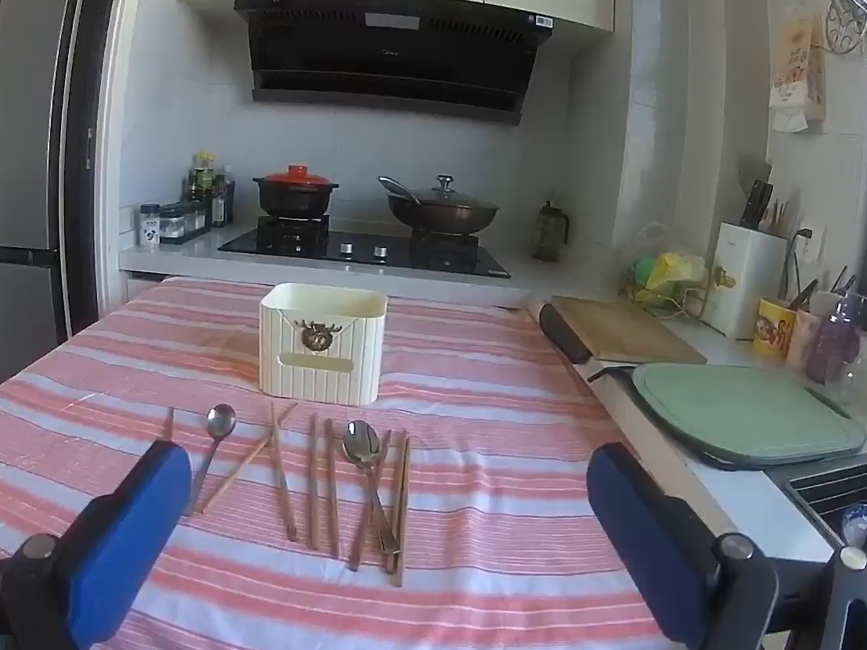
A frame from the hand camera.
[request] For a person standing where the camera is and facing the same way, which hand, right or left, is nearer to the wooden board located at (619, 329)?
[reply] Right.
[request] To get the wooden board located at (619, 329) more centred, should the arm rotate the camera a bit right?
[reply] Yes.
